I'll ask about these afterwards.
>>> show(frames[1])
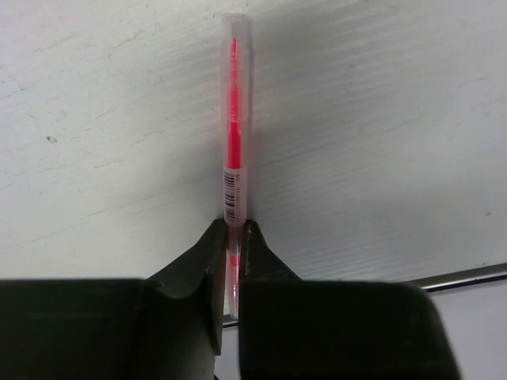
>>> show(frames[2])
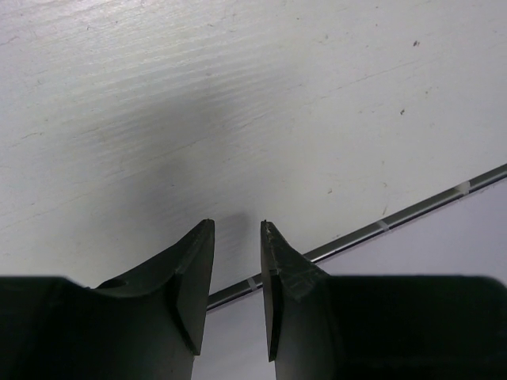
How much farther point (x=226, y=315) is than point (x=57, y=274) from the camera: 0.037 metres.
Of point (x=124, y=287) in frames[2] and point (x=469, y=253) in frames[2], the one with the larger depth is point (x=469, y=253) in frames[2].
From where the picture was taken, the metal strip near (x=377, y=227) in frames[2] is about 0.206 metres away.
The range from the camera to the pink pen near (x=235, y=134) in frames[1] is 0.121 metres.
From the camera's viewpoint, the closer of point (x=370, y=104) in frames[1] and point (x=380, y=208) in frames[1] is point (x=370, y=104) in frames[1].
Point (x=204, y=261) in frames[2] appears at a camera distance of 0.118 metres.
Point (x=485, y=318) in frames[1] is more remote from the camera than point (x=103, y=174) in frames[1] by 0.038 metres.
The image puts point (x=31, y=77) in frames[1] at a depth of 0.114 metres.
